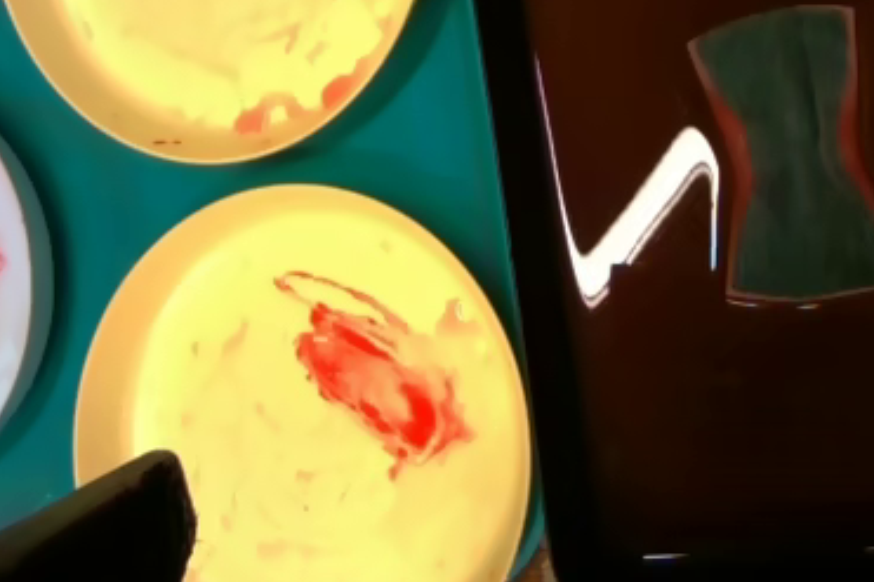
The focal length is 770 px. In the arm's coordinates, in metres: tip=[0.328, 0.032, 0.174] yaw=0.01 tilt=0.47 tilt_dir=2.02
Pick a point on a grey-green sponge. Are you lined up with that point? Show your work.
Grey-green sponge: at (806, 151)
Going straight down, the gripper lands at: (658, 312)
Offset right in the picture ≈ 0.049 m
Offset up in the picture ≈ 0.057 m
Picture right, in the arm's axes = (cos(yaw), sin(yaw)) = (cos(0.01), sin(0.01)) = (1.000, 0.010)
Picture up, in the arm's axes = (-sin(yaw), cos(yaw)) = (-0.010, 1.000)
Move = offset right · picture right + offset up · picture up = 0.049 · (1.000, 0.010) + 0.057 · (-0.010, 1.000) = (0.048, 0.057) m
Goal = tip + move = (0.328, 0.032) + (0.048, 0.057) = (0.376, 0.089) m
Length of the move = √(0.048² + 0.057²) = 0.075 m
Lined up (within 0.02 m)? 0.075 ≥ 0.02, so no
